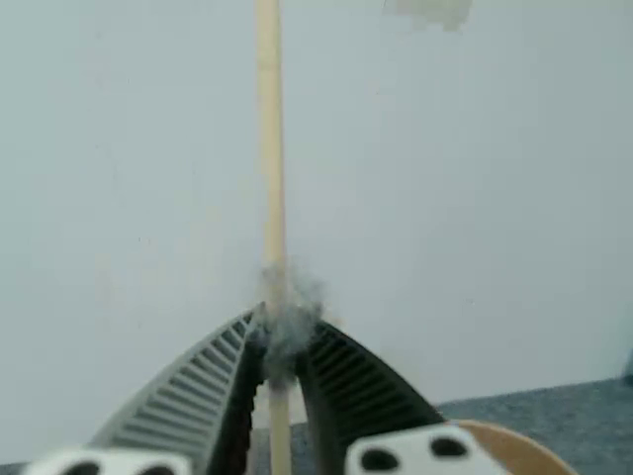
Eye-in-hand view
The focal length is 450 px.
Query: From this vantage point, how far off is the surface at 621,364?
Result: Approximately 46.4 centimeters.
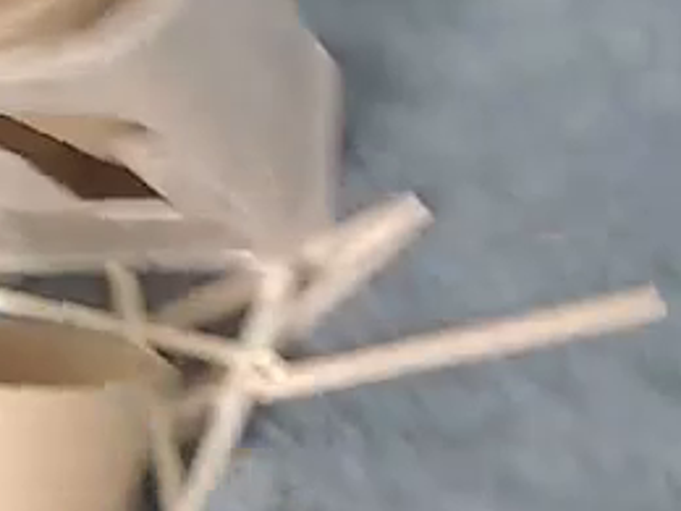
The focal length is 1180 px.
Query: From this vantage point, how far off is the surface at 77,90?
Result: Approximately 20.3 centimeters.
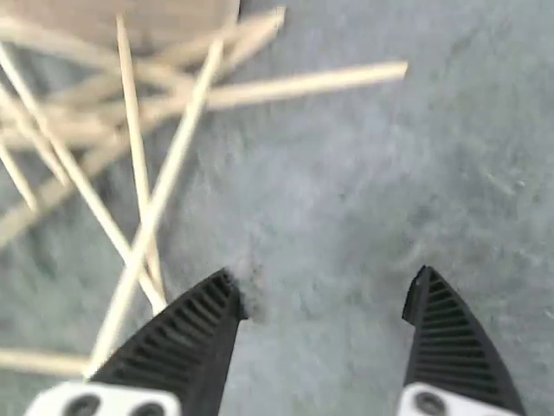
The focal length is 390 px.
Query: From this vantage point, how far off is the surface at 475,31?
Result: Approximately 20.5 centimeters.
